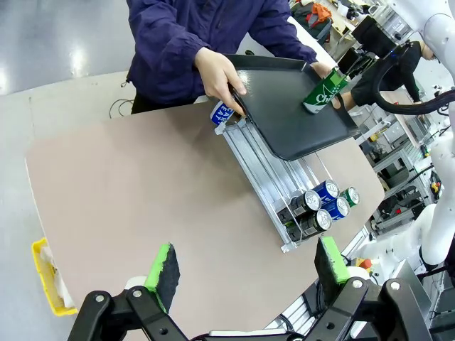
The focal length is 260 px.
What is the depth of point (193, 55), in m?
0.500
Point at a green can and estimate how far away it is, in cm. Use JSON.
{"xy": [350, 193], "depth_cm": 63.3}
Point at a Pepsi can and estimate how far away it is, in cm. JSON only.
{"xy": [328, 190], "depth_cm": 59.6}
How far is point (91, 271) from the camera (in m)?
0.411
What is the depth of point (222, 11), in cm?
62.7
